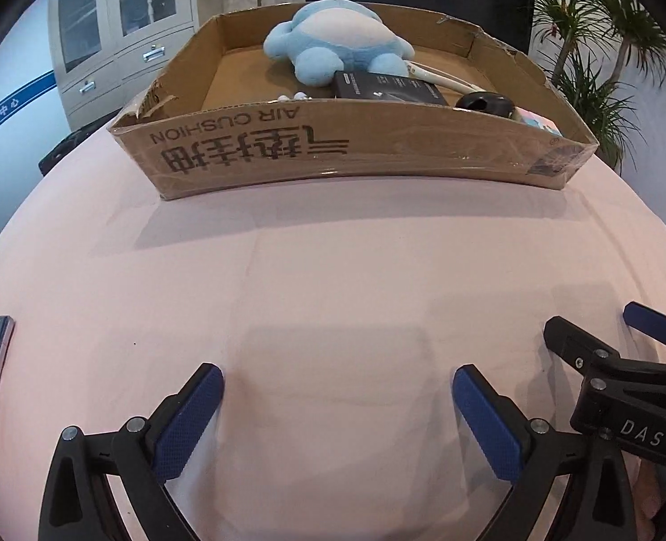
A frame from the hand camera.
Point to the blue plush toy. -> (334, 46)
